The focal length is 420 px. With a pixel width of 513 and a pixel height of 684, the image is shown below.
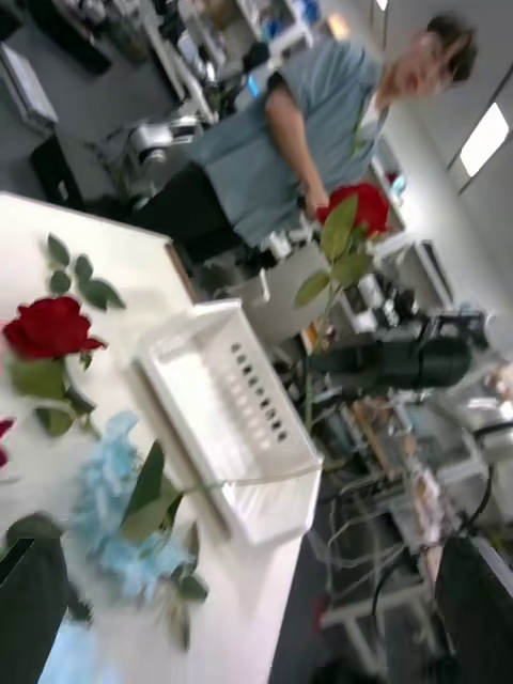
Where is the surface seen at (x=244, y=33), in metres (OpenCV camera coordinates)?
(-0.130, -4.051, 5.433)

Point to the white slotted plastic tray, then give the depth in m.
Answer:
[220,412], 0.785 m

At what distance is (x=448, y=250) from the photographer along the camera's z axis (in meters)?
5.011

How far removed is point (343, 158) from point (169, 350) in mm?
1043

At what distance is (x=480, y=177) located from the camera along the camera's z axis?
4.670 meters

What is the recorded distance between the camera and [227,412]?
0.810 meters

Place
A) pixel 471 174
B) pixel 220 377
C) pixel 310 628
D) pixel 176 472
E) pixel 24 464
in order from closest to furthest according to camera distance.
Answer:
pixel 24 464 < pixel 176 472 < pixel 220 377 < pixel 310 628 < pixel 471 174

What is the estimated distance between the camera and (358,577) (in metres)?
2.925

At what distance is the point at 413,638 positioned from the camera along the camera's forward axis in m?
2.813

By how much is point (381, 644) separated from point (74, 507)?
292.7 centimetres

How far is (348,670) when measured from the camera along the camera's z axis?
6.984ft

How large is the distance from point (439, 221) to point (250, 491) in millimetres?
5155

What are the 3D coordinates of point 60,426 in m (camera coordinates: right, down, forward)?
(-0.200, 0.088, 0.431)

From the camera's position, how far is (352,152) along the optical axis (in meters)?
1.399

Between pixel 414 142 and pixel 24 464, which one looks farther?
pixel 414 142

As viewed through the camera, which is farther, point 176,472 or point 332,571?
point 332,571

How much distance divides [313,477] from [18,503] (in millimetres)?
507

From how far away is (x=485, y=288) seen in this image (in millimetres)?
4884
